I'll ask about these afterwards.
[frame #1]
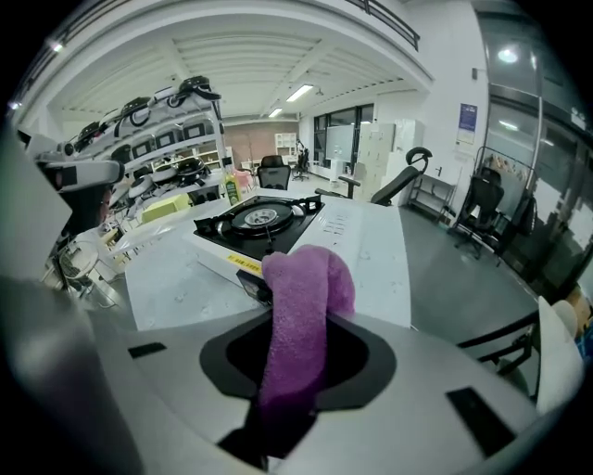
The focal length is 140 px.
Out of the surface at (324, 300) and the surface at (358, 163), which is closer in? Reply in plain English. Comparing how far the surface at (324, 300) and the surface at (358, 163) are from the camera, the nearer is the surface at (324, 300).
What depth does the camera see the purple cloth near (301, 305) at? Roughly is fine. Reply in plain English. The range from the camera to the purple cloth near (301, 305) is 0.08 metres.
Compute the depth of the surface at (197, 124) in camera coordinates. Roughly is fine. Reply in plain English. From the lens, the surface at (197, 124) is about 0.94 metres away.
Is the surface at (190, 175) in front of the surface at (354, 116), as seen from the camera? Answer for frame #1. yes
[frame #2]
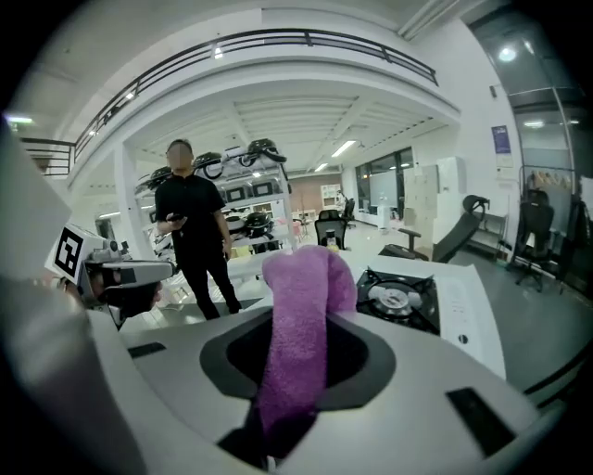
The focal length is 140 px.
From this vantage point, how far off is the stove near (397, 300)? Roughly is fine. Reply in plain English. Relative to the camera, the stove near (397, 300) sits at a depth of 0.28 metres.
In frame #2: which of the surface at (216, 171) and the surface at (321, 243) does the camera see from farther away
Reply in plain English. Comparing the surface at (216, 171) with the surface at (321, 243), the object at greater depth is the surface at (321, 243).
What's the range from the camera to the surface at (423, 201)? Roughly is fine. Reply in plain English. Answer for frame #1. The estimated depth of the surface at (423, 201) from the camera is 2.15 metres.
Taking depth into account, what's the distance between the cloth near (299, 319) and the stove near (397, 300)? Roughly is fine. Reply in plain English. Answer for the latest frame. A straight line from the cloth near (299, 319) to the stove near (397, 300) would be 0.32 metres long.
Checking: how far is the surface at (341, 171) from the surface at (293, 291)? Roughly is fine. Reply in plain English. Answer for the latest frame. From the surface at (341, 171) to the surface at (293, 291) it is 5.98 metres.
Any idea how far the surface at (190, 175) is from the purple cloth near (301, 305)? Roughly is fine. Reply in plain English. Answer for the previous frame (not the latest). The actual distance between the surface at (190, 175) and the purple cloth near (301, 305) is close to 1.64 metres.
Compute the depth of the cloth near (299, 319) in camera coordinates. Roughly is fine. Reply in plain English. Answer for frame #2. From the lens, the cloth near (299, 319) is about 0.07 metres away.
